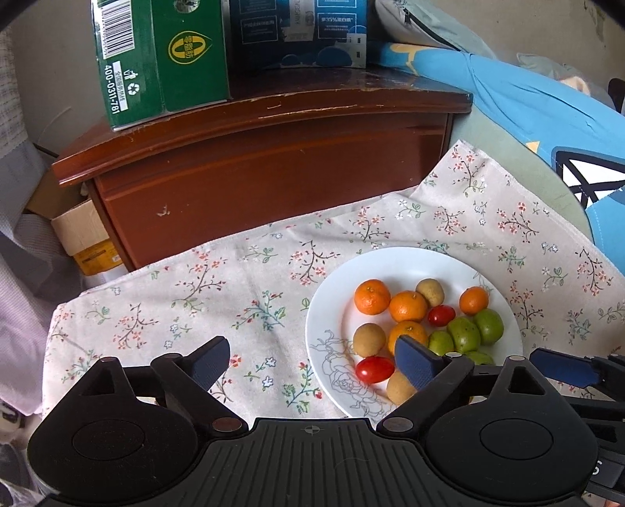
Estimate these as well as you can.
[request] In terms of distance to the camera, which is greater: the green carton at (156, 58) or the cardboard box at (81, 242)?
[reply] cardboard box
[request] Okay, the white plate at (395, 261) versus the blue carton at (300, 31): which one's closer to the camera?
[reply] white plate
[request] The brown fruit at (368, 339) — how wide is it in reality? Report lengths in centimeters.
[reply] 2.8
[request] Report the depth value at the dark wooden cabinet at (265, 164). Report lengths in centimeters.
[reply] 28.7
[request] distance from camera to the cloth at (203, 296)? Report lengths in centimeters.
[reply] 28.4
